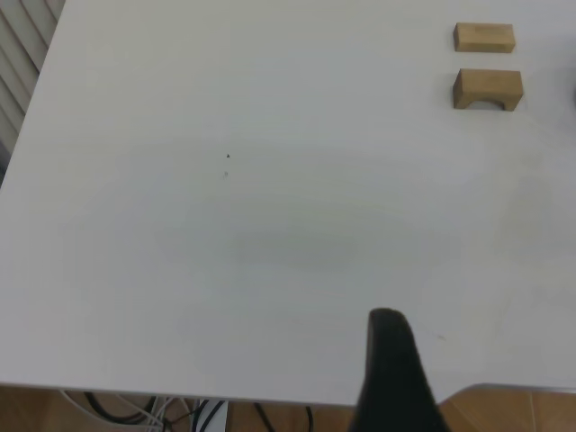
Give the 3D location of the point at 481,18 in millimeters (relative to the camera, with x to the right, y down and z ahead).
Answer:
(216, -236, 641)

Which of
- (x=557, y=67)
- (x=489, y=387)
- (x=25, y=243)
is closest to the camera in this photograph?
(x=489, y=387)

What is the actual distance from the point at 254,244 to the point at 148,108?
199 mm

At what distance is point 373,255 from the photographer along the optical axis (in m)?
0.517

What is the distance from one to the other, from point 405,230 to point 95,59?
1.288 ft

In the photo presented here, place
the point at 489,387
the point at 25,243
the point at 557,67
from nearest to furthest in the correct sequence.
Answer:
the point at 489,387
the point at 25,243
the point at 557,67

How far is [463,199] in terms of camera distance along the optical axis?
541 millimetres

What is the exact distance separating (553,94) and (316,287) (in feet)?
1.096

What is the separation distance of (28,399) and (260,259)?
120.6 cm

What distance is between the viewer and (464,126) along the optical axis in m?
0.577

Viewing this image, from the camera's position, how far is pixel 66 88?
608 millimetres

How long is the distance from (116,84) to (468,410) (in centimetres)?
107.8

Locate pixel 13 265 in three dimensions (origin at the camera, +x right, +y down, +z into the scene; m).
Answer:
(-0.262, 0.040, 0.519)

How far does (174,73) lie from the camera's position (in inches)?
24.20

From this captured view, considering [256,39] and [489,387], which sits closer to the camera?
[489,387]

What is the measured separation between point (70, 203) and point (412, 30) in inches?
16.47

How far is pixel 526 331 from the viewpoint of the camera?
484 mm

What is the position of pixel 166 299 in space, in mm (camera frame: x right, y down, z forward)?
(-116, 70, 502)

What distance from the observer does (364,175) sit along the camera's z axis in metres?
0.555

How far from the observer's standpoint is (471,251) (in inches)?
20.36

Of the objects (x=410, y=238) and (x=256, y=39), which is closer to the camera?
(x=410, y=238)

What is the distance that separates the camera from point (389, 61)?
2.022 ft
